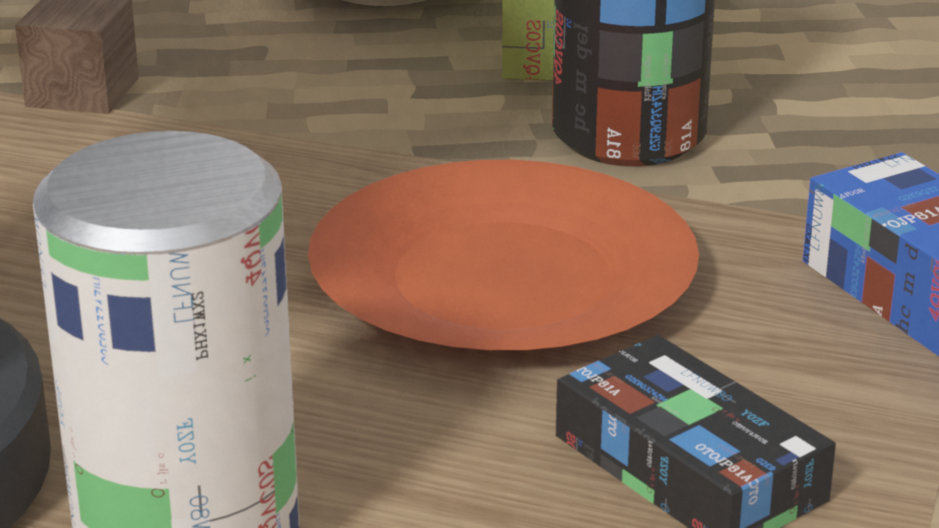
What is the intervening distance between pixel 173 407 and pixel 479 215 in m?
0.25

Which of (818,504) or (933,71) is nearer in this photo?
(818,504)

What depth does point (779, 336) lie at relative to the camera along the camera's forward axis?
70.1 centimetres

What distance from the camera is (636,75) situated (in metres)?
0.79

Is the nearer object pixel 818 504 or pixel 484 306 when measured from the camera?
pixel 818 504

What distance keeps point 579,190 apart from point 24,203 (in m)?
0.22

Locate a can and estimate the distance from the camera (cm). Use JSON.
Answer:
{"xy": [169, 333], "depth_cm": 52.5}

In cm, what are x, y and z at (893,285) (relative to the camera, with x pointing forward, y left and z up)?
(70.1, -14.7, -0.8)

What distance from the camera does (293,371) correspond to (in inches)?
26.85

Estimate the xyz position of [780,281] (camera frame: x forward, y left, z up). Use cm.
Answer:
(73.4, -11.3, -0.7)

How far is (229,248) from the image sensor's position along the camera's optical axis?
20.52 inches

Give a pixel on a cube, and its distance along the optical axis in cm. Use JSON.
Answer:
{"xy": [77, 54], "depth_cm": 84.7}

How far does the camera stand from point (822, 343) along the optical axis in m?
0.70

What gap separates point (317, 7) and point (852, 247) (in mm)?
343

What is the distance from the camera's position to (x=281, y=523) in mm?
578

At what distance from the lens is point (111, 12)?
33.78 inches

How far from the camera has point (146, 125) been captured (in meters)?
0.85

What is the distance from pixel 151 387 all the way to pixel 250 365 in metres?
0.03

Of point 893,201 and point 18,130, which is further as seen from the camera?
point 18,130
